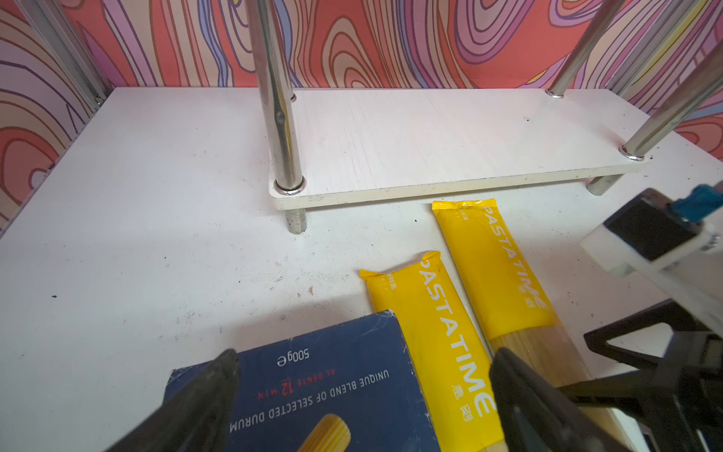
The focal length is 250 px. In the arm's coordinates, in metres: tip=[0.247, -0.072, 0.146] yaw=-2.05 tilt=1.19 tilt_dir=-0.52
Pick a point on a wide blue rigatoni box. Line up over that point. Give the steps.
Wide blue rigatoni box: at (330, 391)
Where the gripper would land: (349, 399)
Error right in the picture ≈ -0.012 m
Error up in the picture ≈ 0.004 m
Picture right, in the arm's axes = (cos(yaw), sin(yaw)) = (cos(-2.05), sin(-2.05)) = (-0.461, -0.887)
Picture up, in the arm's axes = (-sin(yaw), cos(yaw)) = (0.887, -0.461)
Move = error right × picture right + error up × picture up = -0.012 × (-0.461, -0.887) + 0.004 × (0.887, -0.461) = (0.009, 0.009) m
Target = tip + move = (0.247, -0.072) + (0.009, 0.009) = (0.256, -0.063) m
Distance to move = √(0.009² + 0.009²) = 0.013 m
Lined up before the move (within 0.02 m)? 0.013 < 0.02, so yes
